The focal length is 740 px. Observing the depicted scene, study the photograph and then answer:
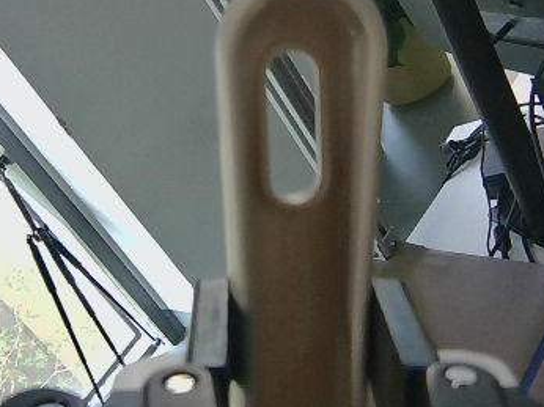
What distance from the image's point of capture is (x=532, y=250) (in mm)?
825

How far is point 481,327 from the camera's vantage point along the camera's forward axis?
69.2 centimetres

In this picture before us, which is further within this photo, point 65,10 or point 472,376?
point 65,10

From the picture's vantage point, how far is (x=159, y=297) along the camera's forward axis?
7.210 ft

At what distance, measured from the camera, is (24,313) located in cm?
206.3

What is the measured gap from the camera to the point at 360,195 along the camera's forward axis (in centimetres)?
14.7

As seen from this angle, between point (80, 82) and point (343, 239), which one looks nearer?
point (343, 239)

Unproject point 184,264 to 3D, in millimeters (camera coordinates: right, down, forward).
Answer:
(-232, 162, 1970)

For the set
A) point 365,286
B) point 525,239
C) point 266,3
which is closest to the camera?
point 266,3

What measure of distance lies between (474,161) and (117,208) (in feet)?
3.649

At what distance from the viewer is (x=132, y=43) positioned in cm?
177.8

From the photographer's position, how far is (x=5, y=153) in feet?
6.099

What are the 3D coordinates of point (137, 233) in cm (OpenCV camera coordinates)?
(-35.2, 7.7, 192.9)

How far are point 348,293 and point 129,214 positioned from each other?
174.0 centimetres

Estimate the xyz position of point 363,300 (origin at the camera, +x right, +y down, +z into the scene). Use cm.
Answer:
(1.9, 2.0, 15.5)

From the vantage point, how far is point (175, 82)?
1.875 metres

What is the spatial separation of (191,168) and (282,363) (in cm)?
180.1

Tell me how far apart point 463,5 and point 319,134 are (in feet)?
1.930

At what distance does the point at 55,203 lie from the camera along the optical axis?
1957mm

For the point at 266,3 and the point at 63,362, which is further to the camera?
the point at 63,362

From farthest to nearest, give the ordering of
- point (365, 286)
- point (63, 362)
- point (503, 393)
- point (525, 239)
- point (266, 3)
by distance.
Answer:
1. point (63, 362)
2. point (525, 239)
3. point (365, 286)
4. point (266, 3)
5. point (503, 393)

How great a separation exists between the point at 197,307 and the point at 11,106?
177.9cm
